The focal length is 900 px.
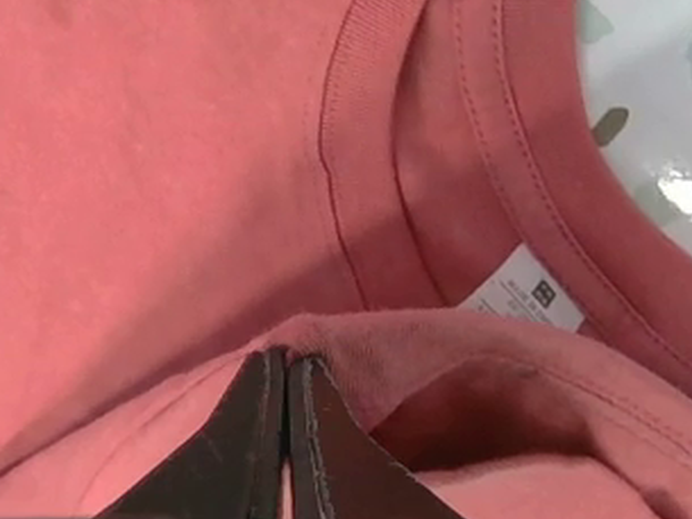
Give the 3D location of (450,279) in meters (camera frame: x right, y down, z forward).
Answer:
(0.026, 0.005, 0.231)

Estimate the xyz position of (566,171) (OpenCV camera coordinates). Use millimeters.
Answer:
(51, -21, 211)

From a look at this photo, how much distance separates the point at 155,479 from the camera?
0.088m

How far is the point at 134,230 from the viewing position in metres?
0.257

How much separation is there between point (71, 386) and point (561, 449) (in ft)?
0.539

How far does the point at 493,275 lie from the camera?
0.220 metres

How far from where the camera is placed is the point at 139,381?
0.284 meters

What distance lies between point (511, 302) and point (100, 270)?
12.5cm

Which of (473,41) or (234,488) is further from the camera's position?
(473,41)

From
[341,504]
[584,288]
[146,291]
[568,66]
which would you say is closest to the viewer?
[341,504]

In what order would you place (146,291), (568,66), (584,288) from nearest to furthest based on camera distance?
1. (568,66)
2. (584,288)
3. (146,291)

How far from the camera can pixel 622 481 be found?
21.1 cm

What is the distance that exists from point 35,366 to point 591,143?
19.3cm

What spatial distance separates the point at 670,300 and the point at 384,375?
0.078 metres

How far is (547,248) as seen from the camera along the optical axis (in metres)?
0.220

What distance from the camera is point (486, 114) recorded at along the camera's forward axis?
211 millimetres

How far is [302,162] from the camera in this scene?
9.10 inches

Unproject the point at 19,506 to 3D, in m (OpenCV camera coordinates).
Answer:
(-0.115, 0.087, 0.307)

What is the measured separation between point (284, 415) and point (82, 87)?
15.7 cm

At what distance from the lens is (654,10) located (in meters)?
0.191

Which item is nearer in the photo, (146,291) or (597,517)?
(597,517)

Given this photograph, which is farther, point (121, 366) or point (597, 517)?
point (121, 366)

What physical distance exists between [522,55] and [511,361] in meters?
0.068
